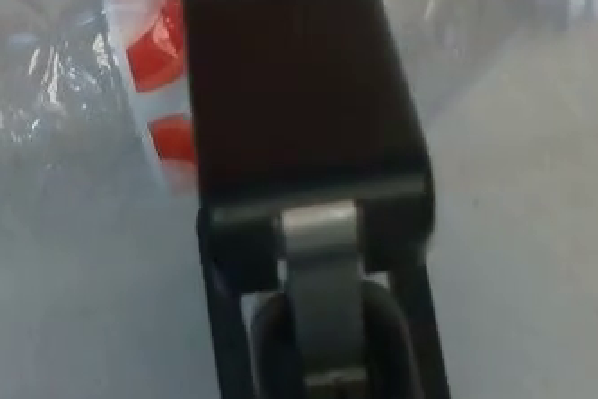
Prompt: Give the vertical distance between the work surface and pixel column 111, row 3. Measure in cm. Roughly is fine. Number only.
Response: 5

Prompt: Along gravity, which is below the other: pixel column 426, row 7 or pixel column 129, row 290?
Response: pixel column 129, row 290

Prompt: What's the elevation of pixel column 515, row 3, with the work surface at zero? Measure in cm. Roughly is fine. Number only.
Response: 4

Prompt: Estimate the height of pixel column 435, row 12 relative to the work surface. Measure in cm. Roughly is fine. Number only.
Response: 5

